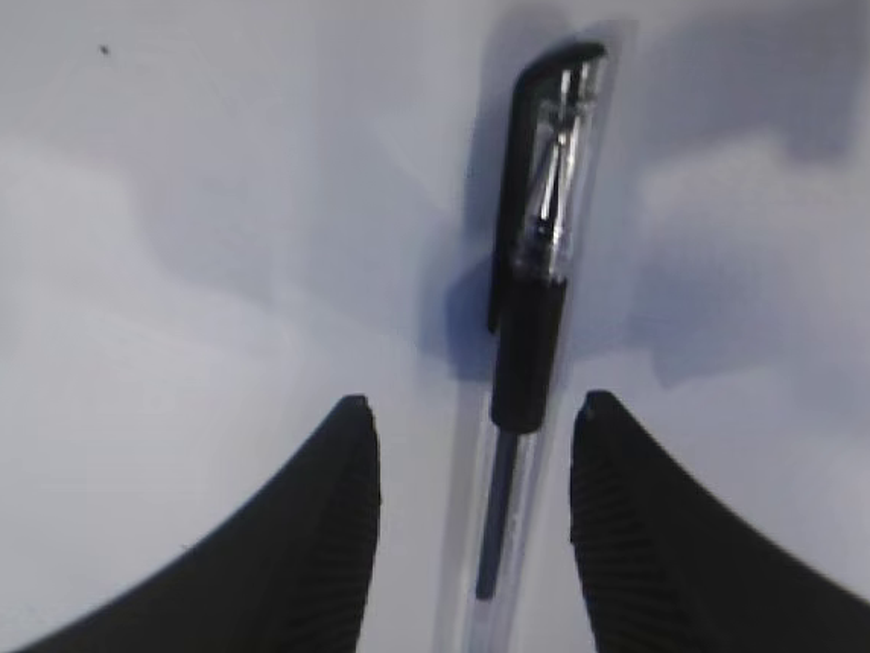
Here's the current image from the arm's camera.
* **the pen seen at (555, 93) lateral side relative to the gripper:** right
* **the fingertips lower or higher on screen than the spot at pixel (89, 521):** higher
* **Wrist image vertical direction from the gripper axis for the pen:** up
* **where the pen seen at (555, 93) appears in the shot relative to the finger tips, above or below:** above
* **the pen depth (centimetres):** 11.1
